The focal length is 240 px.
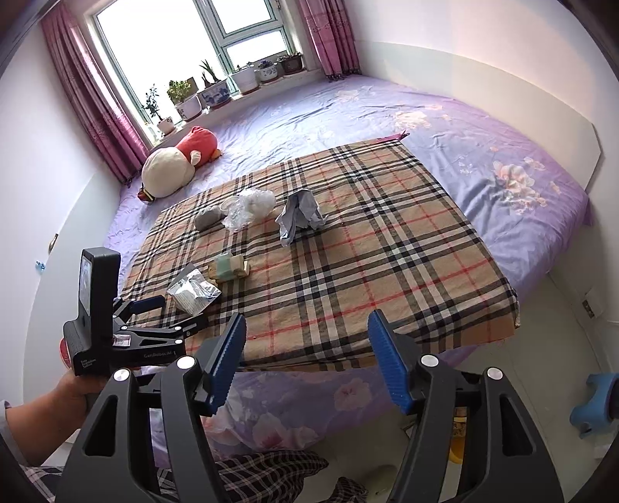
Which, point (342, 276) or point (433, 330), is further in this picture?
point (342, 276)

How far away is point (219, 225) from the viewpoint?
14.72 inches

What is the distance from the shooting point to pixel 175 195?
1070 millimetres

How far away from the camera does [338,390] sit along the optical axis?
1.270 ft

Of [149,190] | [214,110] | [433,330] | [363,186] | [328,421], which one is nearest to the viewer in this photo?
[433,330]

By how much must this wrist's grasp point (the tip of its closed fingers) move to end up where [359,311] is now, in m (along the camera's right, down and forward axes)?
(0.045, 0.016, 0.083)

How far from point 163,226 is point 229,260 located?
0.970ft

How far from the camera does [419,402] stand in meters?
0.063

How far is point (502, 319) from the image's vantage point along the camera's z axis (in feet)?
0.536

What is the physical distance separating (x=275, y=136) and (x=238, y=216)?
39.08 inches

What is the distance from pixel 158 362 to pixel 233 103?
72.82 inches

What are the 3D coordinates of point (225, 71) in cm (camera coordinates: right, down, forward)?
(-65.4, -144.3, 137.5)

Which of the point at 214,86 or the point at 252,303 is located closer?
the point at 252,303

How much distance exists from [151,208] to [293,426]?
4.046 feet

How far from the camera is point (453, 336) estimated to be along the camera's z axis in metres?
0.180

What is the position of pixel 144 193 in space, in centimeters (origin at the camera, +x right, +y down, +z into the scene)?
(-89.6, -33.3, 103.9)

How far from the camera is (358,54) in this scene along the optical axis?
1.355 meters

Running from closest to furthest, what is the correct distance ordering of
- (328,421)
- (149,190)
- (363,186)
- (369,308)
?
1. (369,308)
2. (363,186)
3. (328,421)
4. (149,190)

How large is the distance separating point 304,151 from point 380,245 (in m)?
0.826

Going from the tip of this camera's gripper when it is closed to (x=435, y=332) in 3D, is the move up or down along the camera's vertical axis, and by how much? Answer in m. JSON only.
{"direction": "down", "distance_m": 0.032}

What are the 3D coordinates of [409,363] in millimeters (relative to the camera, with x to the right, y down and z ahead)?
(38, 41, 78)

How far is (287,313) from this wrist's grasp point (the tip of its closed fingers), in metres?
0.108

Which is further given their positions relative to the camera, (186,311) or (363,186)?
(363,186)

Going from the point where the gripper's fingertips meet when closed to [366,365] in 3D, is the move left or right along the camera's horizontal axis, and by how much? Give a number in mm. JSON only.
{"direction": "right", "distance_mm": 54}

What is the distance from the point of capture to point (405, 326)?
188 millimetres

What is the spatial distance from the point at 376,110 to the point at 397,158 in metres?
0.955

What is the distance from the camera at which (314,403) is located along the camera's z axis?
38.7 centimetres
